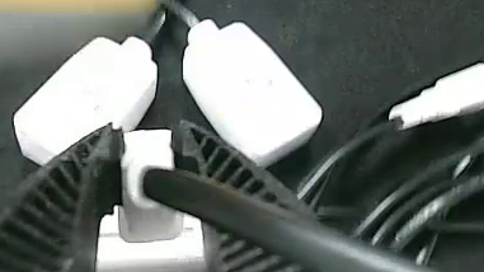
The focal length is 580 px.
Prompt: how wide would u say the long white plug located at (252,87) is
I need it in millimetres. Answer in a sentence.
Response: I'd estimate 34 mm.

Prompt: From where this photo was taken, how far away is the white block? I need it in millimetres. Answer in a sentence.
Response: I'd estimate 195 mm.

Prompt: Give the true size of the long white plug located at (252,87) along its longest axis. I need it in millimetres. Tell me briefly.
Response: Probably 58 mm.

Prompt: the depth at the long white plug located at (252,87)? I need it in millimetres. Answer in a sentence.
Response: It's roughly 199 mm from the lens.

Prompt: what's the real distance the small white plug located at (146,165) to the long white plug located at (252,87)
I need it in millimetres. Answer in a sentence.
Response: It's about 85 mm.

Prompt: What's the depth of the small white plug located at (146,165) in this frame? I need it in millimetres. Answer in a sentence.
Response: Its depth is about 120 mm.

